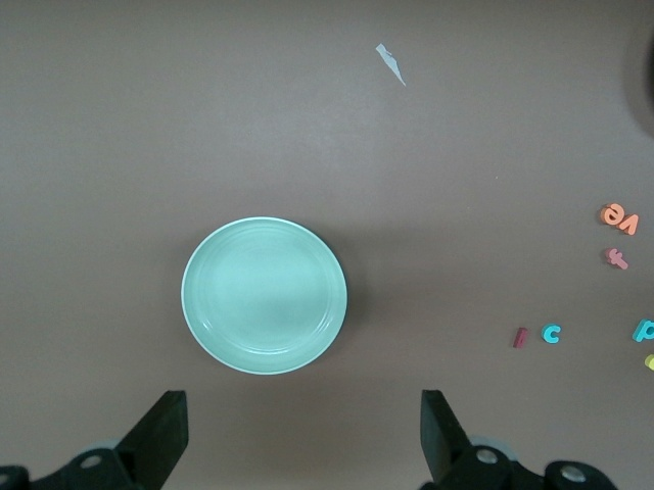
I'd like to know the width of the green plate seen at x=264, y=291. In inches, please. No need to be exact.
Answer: 8 in or so.
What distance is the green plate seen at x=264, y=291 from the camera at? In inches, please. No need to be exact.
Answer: Depth: 19 in.
